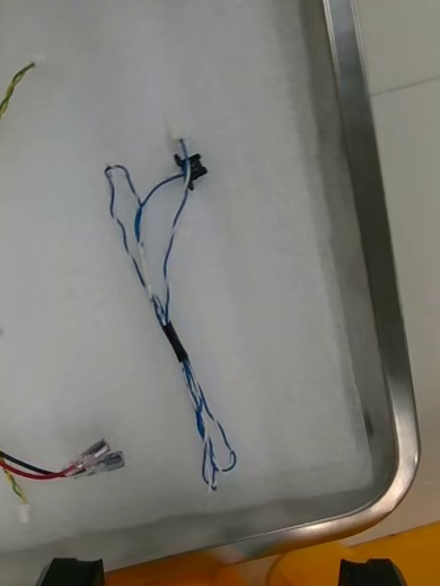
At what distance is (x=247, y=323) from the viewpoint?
0.230 metres

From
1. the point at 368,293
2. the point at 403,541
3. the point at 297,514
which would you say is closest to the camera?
the point at 368,293

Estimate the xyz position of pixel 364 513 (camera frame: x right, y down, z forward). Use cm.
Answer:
(6.3, 9.5, 21.8)

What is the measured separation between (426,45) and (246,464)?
0.655ft

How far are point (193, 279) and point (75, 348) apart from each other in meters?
0.060

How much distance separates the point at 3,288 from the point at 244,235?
0.346 feet

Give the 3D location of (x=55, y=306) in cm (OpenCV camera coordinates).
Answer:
(-7.1, 0.6, 22.4)

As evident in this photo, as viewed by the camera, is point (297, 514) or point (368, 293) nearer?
point (368, 293)

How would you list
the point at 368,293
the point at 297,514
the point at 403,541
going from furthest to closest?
the point at 403,541 → the point at 297,514 → the point at 368,293

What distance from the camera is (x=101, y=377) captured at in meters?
0.230

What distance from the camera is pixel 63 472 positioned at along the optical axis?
23.3cm

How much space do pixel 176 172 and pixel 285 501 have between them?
154 mm

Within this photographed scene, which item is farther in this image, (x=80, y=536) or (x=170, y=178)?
(x=80, y=536)

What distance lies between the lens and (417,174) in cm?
23.0

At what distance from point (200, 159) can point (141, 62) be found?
44 millimetres

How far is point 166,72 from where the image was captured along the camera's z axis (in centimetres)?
21.1

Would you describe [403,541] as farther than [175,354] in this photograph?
Yes

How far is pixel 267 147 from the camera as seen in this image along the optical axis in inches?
8.63

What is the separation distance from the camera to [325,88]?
8.23 inches

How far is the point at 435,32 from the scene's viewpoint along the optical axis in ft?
0.724

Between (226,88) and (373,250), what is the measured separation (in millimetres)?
88

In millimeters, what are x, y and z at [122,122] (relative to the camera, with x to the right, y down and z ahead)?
(-39, -68, 213)

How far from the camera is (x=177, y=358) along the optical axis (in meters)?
0.231
